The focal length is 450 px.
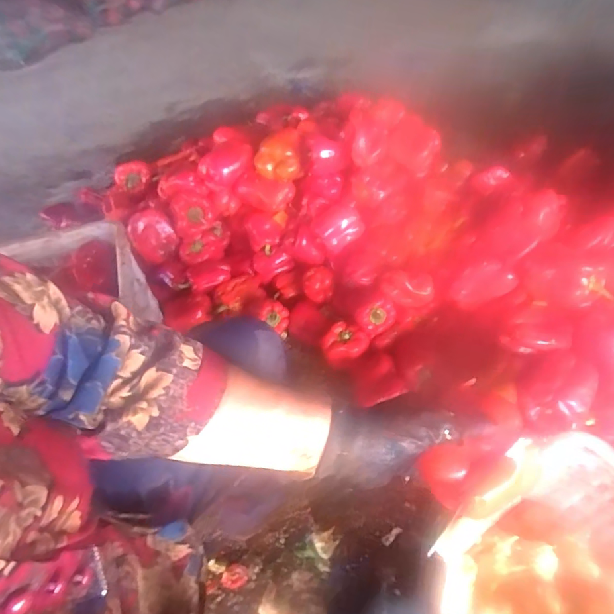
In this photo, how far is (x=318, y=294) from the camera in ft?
3.040

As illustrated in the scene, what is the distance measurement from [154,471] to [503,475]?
11.22 inches

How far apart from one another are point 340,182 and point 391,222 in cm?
13.4

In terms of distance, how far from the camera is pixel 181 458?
14.11 inches

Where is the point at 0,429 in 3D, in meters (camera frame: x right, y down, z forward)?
(-0.151, 0.060, 0.231)

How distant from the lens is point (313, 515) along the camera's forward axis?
0.738 meters

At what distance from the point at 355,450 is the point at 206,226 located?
29.57 inches

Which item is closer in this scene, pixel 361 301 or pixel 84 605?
pixel 84 605

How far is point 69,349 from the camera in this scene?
287mm

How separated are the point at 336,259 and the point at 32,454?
0.746m

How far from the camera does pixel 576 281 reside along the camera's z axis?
0.694 m

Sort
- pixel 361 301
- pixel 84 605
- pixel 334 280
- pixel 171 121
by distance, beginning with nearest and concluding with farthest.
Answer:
pixel 84 605, pixel 361 301, pixel 334 280, pixel 171 121

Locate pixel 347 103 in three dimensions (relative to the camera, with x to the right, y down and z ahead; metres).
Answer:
(0.119, -0.591, 1.311)

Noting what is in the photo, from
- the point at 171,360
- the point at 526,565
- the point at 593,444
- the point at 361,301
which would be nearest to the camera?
the point at 171,360

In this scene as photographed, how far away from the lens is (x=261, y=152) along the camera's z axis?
91.9cm

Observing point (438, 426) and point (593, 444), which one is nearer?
point (438, 426)

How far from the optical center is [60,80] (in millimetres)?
1821

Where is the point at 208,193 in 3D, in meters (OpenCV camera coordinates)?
(-0.217, -0.255, 1.023)

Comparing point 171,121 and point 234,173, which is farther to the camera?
point 171,121

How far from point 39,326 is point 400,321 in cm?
70.5

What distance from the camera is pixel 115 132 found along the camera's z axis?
1.654m

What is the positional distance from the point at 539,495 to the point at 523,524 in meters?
0.048

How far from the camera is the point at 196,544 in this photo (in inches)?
14.00
